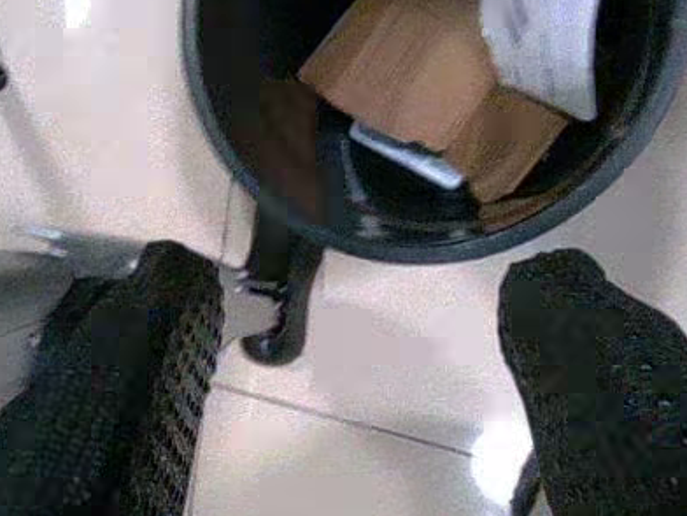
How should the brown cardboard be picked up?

Pinch it by an edge.

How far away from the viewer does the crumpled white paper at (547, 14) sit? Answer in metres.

0.464

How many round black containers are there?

There is one round black container.

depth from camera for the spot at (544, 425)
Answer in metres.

0.087

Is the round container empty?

No, there are things inside it.

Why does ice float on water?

Ice floats because it is less dense than liquid water.

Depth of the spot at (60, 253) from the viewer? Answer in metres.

0.323

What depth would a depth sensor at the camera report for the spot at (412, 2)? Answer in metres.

0.537

